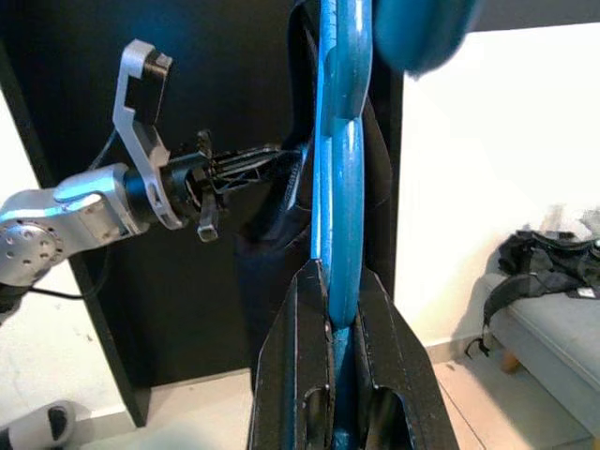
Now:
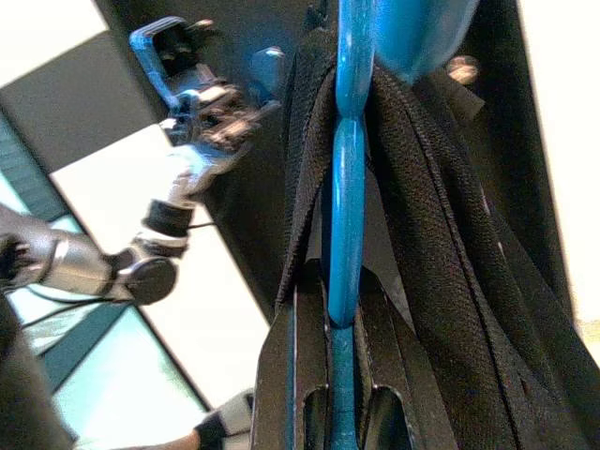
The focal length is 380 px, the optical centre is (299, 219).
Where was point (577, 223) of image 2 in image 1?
[401, 266]
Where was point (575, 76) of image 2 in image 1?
[423, 145]
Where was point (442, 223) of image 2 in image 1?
moved
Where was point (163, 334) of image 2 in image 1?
out of view
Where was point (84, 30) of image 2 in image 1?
out of view
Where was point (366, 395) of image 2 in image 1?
on the gripper
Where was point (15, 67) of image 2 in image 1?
out of view
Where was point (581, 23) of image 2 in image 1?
[435, 104]
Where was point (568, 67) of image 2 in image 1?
[420, 136]
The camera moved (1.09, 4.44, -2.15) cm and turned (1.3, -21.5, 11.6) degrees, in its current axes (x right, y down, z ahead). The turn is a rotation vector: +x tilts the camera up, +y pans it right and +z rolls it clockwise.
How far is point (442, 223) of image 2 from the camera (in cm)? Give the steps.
Match in image 1: it moved, so can't triangulate
Depth by eye ≈ 8.3 cm
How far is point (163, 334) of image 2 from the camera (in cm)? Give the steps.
Match in image 1: out of view, so can't triangulate
Depth by eye ≈ 106.4 cm
